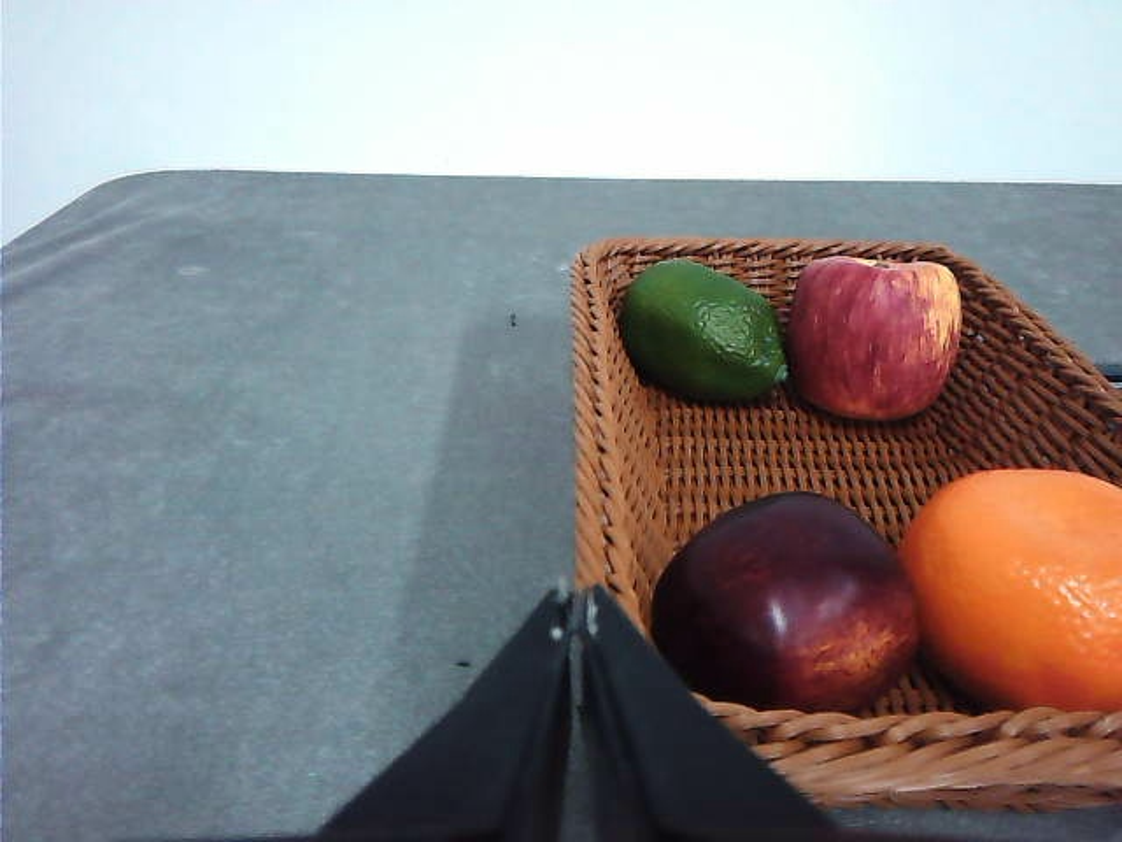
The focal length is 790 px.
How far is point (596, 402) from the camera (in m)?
0.272
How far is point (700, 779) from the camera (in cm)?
7.6
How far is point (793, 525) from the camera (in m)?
0.211
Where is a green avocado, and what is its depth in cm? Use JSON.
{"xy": [702, 328], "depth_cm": 34.6}
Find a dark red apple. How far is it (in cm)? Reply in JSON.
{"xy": [786, 602], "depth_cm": 19.6}
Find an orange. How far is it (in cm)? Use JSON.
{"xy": [1019, 583], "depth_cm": 20.6}
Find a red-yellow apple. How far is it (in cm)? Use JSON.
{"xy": [873, 335], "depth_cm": 32.5}
